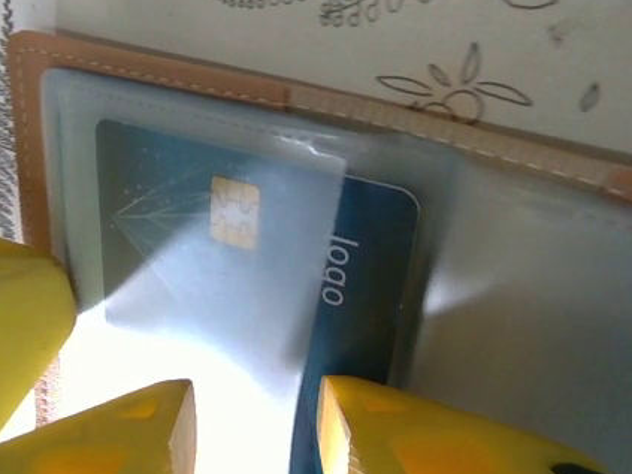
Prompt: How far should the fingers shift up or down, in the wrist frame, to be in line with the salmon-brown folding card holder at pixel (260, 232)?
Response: Up 2.5 cm

